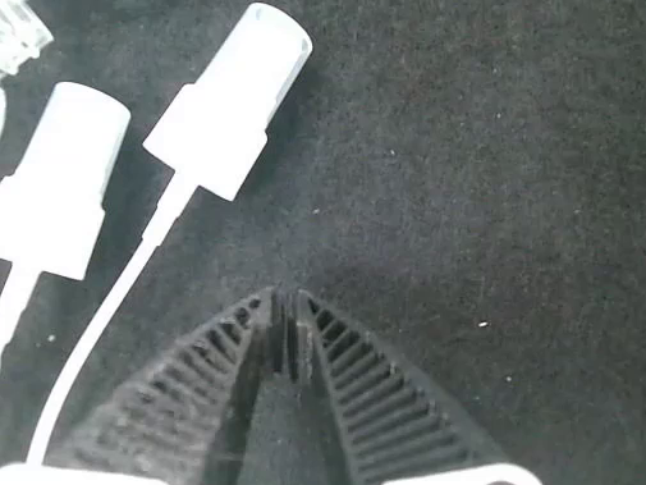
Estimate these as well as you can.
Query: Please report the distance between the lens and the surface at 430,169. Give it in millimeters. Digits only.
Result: 142
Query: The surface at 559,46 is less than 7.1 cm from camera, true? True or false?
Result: False.
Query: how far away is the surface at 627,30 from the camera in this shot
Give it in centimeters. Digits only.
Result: 14.5
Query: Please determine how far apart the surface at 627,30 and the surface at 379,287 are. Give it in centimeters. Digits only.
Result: 9.0
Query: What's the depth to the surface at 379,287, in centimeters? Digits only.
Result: 14.0
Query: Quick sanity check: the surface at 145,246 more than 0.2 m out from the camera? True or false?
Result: False.
